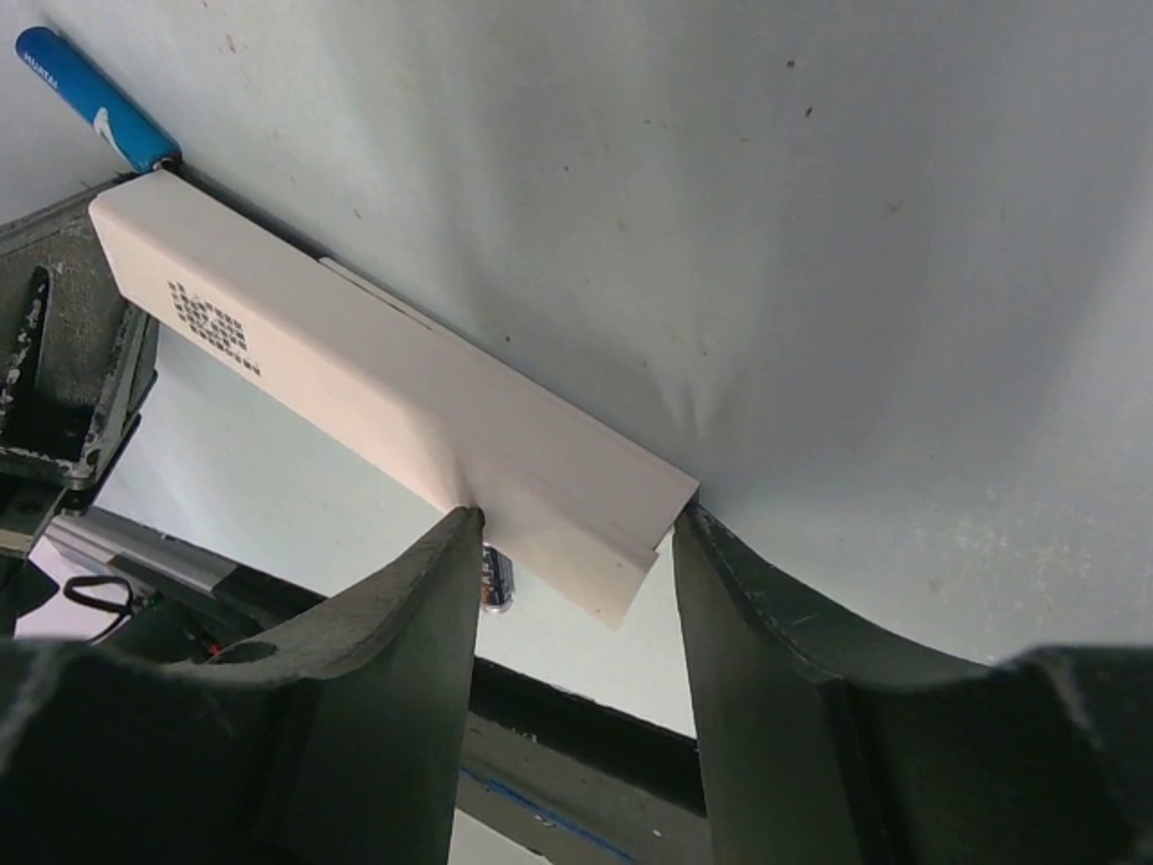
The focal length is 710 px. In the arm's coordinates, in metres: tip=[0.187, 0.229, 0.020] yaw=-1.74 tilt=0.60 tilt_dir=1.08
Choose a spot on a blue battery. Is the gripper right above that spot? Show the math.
Blue battery: pixel (94, 98)
Where the gripper would land: (579, 516)
Gap right in the image ≈ -0.135 m
Gap up in the image ≈ 0.065 m
Image right, in the arm's axes = (cos(yaw), sin(yaw)) = (cos(-1.74), sin(-1.74)) = (-0.168, -0.986)
Image up, in the arm's axes = (-sin(yaw), cos(yaw)) = (0.986, -0.168)
Move = gap right × image right + gap up × image up = -0.135 × (-0.168, -0.986) + 0.065 × (0.986, -0.168) = (0.087, 0.122) m
Goal = tip + move = (0.187, 0.229) + (0.087, 0.122) = (0.274, 0.351) m
Distance to move = √(0.087² + 0.122²) = 0.150 m
Lined up (within 0.02 m)? 0.150 ≥ 0.02, so no
